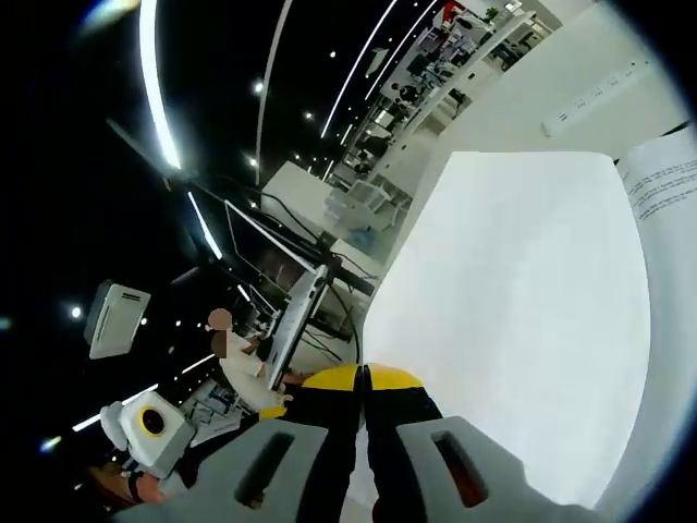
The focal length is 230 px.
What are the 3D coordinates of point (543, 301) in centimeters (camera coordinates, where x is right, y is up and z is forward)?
(15.2, -2.8, 14.0)

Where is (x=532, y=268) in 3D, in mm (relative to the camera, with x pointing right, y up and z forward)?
(166, -2, 173)

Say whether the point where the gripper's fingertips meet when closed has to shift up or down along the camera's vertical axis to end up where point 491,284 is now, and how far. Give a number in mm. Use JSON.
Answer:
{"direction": "up", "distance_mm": 43}

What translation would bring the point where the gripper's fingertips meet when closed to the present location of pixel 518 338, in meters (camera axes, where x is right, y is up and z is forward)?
(0.126, 0.004, 0.020)

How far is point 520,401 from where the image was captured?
0.359ft

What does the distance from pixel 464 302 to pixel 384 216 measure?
10.465ft

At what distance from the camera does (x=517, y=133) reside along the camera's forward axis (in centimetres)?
28.0

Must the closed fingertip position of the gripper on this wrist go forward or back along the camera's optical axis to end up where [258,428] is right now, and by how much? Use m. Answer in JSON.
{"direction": "back", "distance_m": 0.074}

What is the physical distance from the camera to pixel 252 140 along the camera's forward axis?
301.9 centimetres

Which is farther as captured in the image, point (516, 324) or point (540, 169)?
point (540, 169)

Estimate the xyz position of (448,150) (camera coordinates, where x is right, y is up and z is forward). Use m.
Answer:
(0.281, 0.357, 0.606)

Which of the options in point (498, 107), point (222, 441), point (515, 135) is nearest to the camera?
point (222, 441)

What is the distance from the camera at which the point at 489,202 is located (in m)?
0.290

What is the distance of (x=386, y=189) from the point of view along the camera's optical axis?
2.970 meters

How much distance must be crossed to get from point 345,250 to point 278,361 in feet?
5.380

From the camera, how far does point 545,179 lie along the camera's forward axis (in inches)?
7.50

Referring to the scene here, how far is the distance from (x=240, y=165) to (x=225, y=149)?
559 mm

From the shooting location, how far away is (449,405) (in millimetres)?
166

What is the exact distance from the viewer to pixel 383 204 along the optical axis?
3154mm

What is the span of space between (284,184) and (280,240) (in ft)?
14.516

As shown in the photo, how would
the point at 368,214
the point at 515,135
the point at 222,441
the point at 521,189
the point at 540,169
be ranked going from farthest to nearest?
the point at 368,214
the point at 515,135
the point at 521,189
the point at 540,169
the point at 222,441

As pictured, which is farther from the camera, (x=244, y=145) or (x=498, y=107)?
(x=244, y=145)

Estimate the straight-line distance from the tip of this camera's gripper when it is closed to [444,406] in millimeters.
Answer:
110

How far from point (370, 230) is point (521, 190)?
3.678 metres

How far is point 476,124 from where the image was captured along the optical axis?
0.492 m

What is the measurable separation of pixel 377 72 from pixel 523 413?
5.807 metres

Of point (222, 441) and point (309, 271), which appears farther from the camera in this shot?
point (309, 271)
